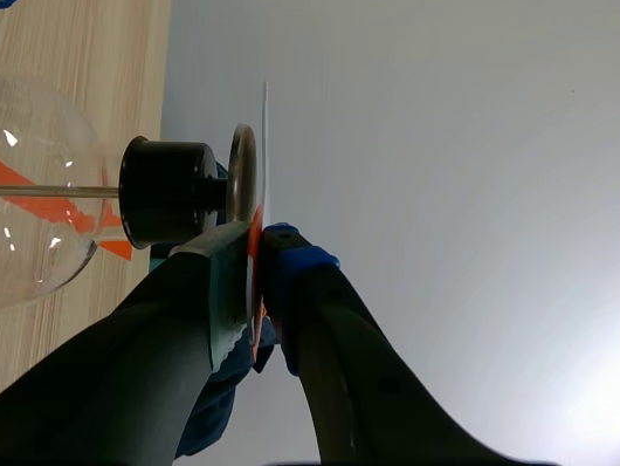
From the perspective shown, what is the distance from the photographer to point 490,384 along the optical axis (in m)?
1.358

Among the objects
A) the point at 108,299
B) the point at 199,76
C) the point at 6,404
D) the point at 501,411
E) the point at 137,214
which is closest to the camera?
the point at 6,404

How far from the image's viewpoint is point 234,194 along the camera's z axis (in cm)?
15.1

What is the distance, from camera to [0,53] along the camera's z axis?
0.269 metres

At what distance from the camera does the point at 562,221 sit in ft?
3.521

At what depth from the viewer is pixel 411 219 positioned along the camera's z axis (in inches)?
41.64

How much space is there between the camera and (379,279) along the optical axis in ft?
3.754

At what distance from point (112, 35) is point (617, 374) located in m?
1.541

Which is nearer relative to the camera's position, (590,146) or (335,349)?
(335,349)

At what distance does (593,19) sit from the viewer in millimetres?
859

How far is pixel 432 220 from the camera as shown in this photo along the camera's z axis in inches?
41.78

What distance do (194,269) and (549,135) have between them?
1042 mm

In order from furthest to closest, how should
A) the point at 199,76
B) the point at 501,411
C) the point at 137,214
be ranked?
the point at 501,411
the point at 199,76
the point at 137,214

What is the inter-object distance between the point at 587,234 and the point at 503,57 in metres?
0.495

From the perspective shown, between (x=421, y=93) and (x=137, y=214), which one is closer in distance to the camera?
(x=137, y=214)

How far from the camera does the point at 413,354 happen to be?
4.209 feet

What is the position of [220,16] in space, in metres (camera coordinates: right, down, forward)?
(-0.161, -0.388, 0.812)

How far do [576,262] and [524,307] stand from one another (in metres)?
0.169

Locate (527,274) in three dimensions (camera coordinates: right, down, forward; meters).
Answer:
(0.542, 0.104, 1.149)

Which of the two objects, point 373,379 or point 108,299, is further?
point 108,299

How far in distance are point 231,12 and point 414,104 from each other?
1.292 ft

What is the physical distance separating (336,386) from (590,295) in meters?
1.335

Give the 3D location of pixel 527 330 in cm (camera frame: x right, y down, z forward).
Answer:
(58.9, 26.5, 124.9)
